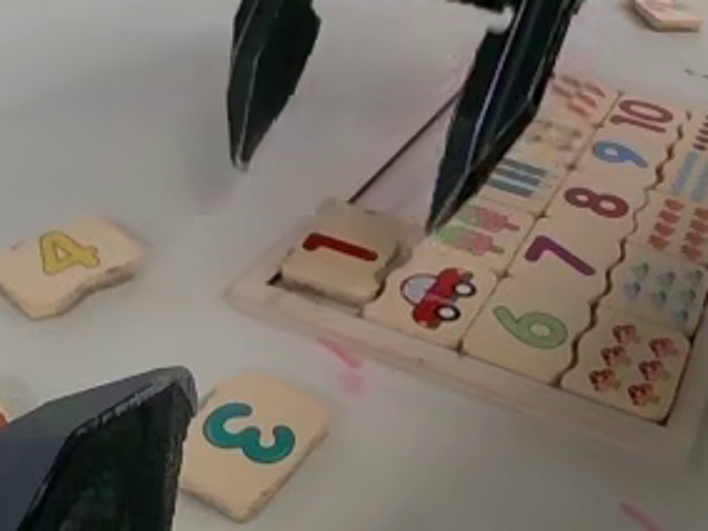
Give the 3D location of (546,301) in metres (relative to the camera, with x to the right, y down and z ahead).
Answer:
(0.054, 0.010, 0.272)

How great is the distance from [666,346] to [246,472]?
0.119 metres

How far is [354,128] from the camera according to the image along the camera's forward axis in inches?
13.67

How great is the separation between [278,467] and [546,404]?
2.72 inches

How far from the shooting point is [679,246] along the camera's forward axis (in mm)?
300

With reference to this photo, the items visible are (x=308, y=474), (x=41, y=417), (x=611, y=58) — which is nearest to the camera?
(x=41, y=417)

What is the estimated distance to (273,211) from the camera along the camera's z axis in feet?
0.991

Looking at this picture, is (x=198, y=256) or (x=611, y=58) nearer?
(x=198, y=256)

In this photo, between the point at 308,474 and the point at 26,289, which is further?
the point at 26,289

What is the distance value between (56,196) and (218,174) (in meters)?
0.049

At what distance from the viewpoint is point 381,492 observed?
0.218 m

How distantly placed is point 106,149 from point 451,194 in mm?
119

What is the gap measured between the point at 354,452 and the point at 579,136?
176 millimetres

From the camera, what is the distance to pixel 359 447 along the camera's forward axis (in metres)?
0.228

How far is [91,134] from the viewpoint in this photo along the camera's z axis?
33.0cm

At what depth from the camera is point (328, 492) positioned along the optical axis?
0.217 metres

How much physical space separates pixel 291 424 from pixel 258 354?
27mm

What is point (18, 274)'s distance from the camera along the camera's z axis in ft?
0.879

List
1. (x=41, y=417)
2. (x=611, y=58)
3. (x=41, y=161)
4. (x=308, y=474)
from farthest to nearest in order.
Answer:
(x=611, y=58)
(x=41, y=161)
(x=308, y=474)
(x=41, y=417)

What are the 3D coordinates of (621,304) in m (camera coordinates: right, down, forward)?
(0.076, 0.011, 0.274)

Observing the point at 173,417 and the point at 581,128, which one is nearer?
the point at 173,417

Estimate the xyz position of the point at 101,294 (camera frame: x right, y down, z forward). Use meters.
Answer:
(-0.066, 0.008, 0.266)

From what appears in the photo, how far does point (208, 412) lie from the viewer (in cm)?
23.2
